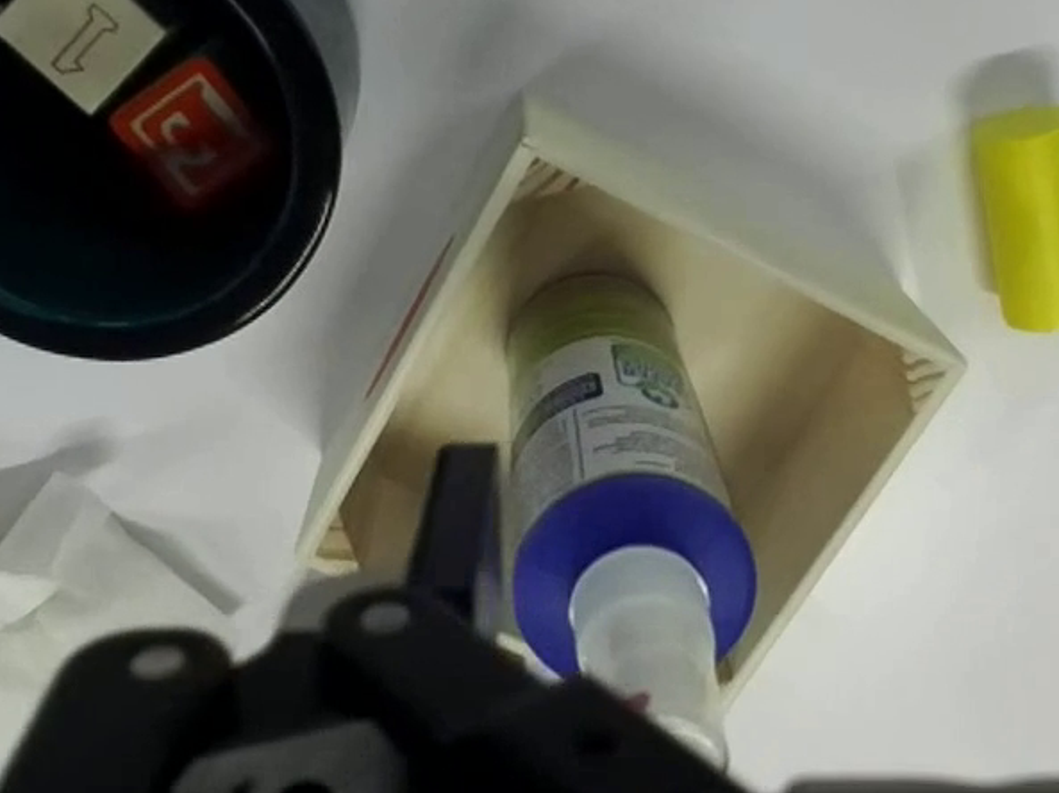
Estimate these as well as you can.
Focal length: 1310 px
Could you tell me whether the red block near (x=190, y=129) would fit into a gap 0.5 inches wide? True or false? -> False
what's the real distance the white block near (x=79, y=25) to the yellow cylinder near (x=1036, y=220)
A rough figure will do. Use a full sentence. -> From the white block near (x=79, y=25) to the yellow cylinder it is 10 inches.
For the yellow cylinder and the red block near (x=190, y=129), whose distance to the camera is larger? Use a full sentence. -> Of the two, the yellow cylinder and the red block near (x=190, y=129), the farther is the yellow cylinder.
